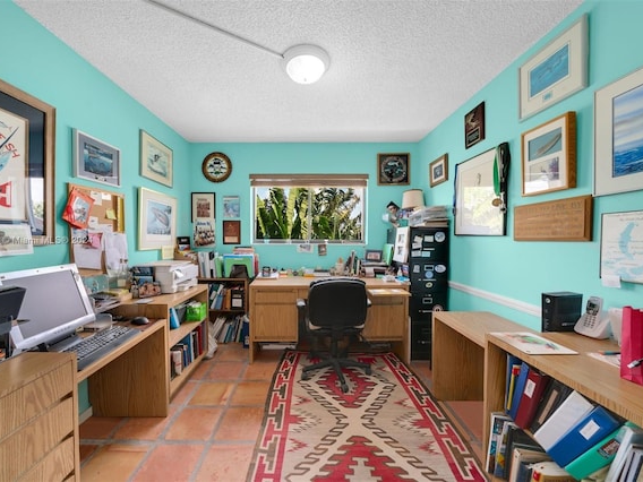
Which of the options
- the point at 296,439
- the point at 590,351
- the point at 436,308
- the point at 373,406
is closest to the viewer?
the point at 590,351

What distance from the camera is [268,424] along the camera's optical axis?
6.49 feet

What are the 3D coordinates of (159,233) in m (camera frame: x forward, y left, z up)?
(2.87, 1.70, 0.08)

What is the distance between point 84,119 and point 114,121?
344 mm

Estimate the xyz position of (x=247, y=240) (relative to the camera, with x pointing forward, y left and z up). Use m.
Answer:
(3.70, 0.99, 0.01)

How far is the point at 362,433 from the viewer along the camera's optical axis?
1.92 m

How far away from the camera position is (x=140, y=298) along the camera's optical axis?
2.17 m

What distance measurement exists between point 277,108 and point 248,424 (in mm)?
2674

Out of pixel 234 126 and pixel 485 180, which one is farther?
pixel 234 126

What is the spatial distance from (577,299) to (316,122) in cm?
260

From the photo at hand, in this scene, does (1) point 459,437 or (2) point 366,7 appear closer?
(2) point 366,7

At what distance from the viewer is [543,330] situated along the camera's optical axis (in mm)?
1635

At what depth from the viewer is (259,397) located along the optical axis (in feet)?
7.57

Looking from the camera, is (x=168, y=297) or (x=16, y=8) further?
(x=168, y=297)

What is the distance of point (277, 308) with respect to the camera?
2975mm

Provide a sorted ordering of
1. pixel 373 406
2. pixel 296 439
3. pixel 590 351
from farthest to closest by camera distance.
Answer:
pixel 373 406
pixel 296 439
pixel 590 351

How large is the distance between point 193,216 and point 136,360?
2039mm

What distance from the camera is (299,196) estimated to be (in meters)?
3.84

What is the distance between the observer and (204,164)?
363 centimetres

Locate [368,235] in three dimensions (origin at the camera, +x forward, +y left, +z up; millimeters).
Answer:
(3778, -612, 68)

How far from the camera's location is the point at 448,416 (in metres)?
2.12

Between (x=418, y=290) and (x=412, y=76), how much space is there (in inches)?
78.2

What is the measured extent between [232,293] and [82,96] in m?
2.29
